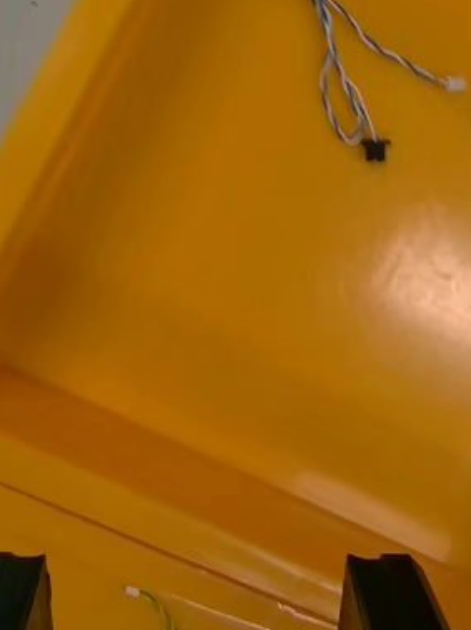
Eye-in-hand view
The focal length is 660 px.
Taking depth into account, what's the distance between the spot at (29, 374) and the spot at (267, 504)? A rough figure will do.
The distance from the spot at (29, 374) to the spot at (267, 504) is 12 cm.
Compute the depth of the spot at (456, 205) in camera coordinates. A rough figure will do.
From the look of it, the spot at (456, 205) is 31 cm from the camera.
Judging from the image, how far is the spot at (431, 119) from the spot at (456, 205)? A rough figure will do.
The direct distance between the spot at (431, 119) and the spot at (456, 205) works out to 4 cm.
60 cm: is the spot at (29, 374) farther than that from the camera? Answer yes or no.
No
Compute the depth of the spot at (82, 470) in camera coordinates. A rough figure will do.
The spot at (82, 470) is at a depth of 23 cm.
